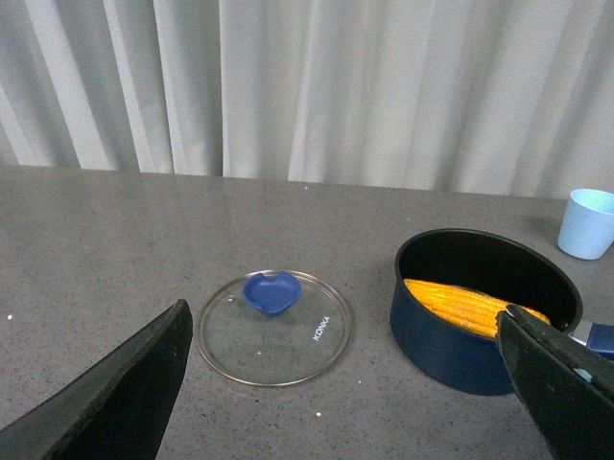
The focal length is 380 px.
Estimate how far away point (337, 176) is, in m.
0.753
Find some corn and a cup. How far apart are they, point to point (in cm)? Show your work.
Corn: pixel (472, 310), depth: about 36.0 cm
Cup: pixel (587, 227), depth: about 52.1 cm
Gap in the image plane: about 24.5 cm
Depth gap = 52.1 - 36.0 = 16.1 cm
Straight-line distance = sqrt(gap in the image plane^2 + depth gap^2) = sqrt(24.5^2 + 16.1^2) = 29.3 cm
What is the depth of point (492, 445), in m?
0.314
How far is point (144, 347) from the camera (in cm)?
7.9
